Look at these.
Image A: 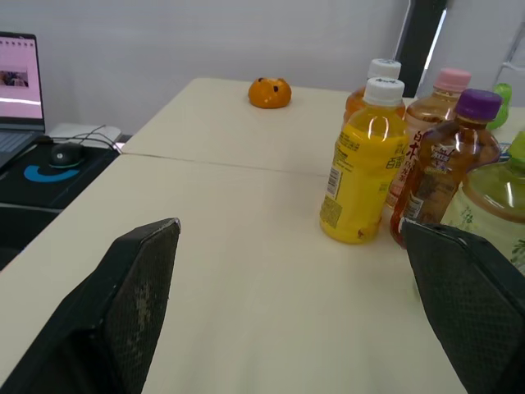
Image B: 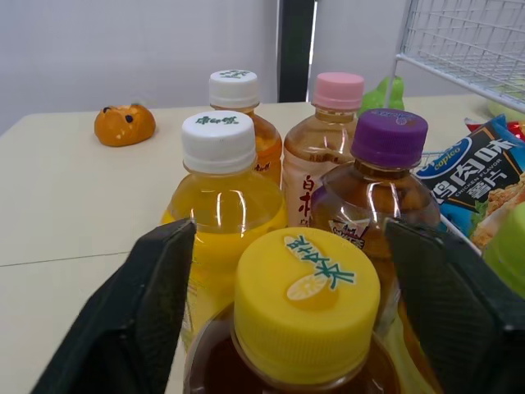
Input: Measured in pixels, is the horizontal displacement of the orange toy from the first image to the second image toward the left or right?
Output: left
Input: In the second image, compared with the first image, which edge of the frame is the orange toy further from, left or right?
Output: right
